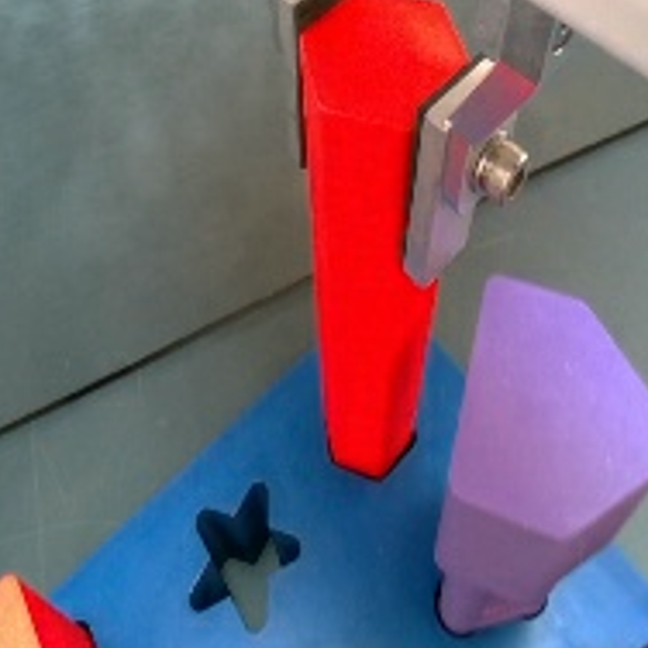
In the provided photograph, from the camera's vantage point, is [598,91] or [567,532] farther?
[598,91]

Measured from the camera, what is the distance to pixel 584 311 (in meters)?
0.144

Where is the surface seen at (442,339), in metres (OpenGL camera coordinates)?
(0.072, -0.007, -0.325)

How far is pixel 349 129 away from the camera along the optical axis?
121mm

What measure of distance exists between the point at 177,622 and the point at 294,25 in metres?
0.174

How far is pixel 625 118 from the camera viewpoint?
0.385 m

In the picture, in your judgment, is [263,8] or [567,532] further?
[263,8]

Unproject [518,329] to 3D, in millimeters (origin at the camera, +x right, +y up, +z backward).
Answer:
(52, -1, -144)

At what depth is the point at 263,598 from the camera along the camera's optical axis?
0.862ft

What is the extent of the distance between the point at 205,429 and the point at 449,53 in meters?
0.227

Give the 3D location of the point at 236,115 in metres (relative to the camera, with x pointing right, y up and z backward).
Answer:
(-0.052, 0.094, -0.321)

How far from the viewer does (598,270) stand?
1.112 feet

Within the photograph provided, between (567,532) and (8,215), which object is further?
(8,215)

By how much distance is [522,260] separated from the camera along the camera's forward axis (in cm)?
34.8

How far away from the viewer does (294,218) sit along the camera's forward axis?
0.337m

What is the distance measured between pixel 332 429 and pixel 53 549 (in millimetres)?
168

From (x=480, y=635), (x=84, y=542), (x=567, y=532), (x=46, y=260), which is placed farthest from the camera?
(x=46, y=260)

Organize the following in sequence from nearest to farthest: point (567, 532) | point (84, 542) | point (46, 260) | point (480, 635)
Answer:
point (567, 532)
point (480, 635)
point (84, 542)
point (46, 260)

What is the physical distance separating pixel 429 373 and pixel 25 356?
0.744 ft

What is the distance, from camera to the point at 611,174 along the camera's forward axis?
0.376 metres

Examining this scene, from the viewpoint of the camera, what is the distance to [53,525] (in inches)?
11.46

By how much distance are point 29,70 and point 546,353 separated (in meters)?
0.288

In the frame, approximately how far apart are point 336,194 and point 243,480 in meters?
0.133
